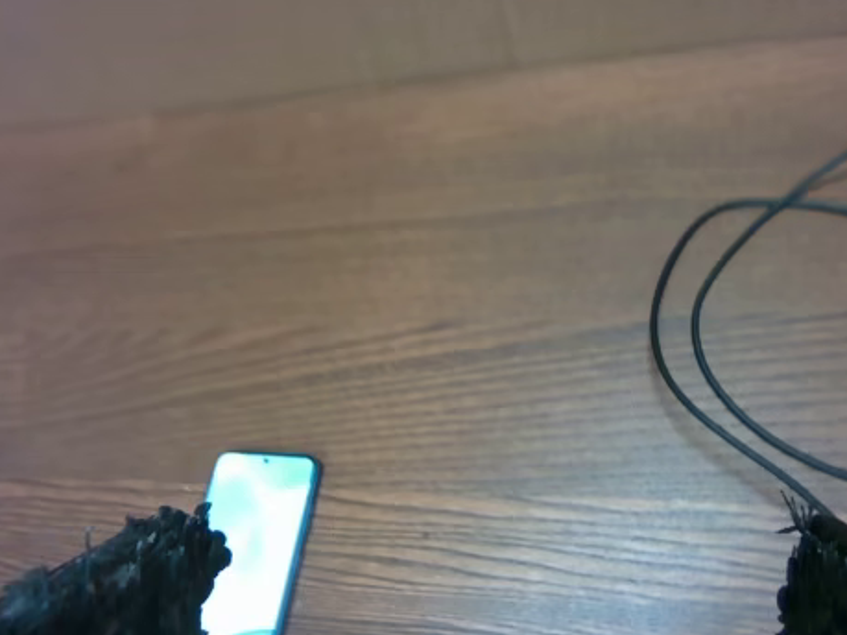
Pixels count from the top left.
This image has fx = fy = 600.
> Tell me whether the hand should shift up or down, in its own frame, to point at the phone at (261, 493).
Down
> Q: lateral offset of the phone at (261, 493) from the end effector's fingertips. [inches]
Left: 6.2 in
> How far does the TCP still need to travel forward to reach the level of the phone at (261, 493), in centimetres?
Approx. 22.8 cm
